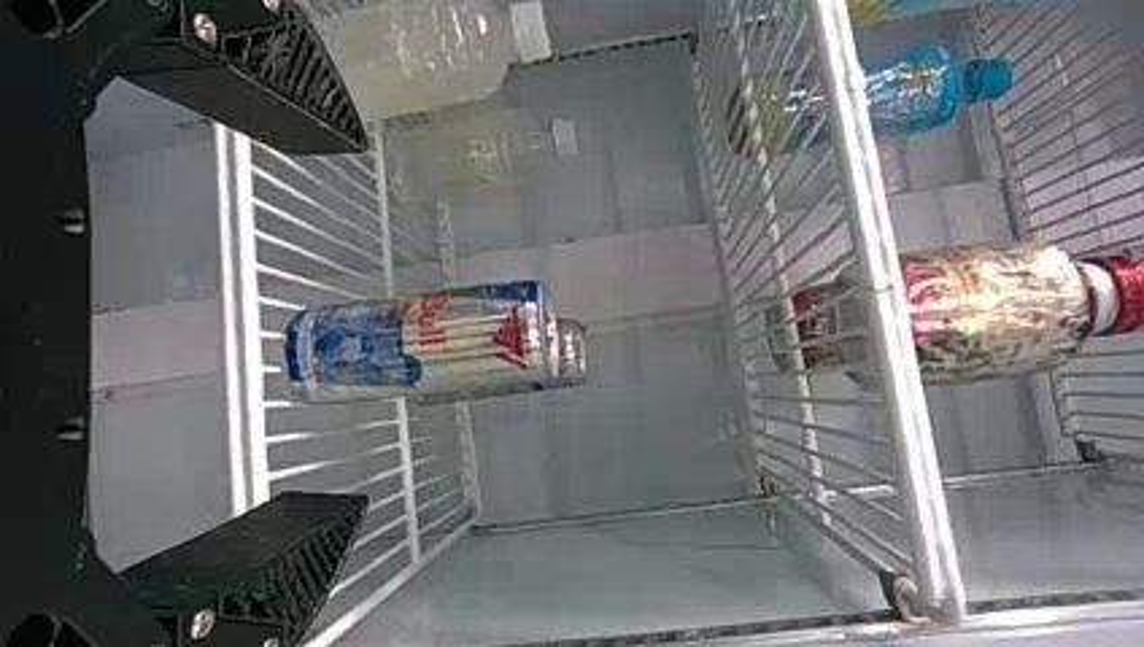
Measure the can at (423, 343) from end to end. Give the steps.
Real size ≈ 13.4 cm
Endpoints: (286, 361), (554, 327)
Size in pixels = √((554 - 286)² + (361 - 327)²) = 270 px
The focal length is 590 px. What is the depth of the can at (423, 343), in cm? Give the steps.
Depth = focal length · real size / size in pixels = 590 · 13.4 / 270 = 29.3 cm
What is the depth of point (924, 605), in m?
0.227
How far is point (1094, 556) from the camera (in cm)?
30.3
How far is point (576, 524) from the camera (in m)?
0.545
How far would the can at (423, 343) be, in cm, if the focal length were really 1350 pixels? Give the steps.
Depth = focal length · real size / size in pixels = 1350 · 13.4 / 270 = 67.0 cm
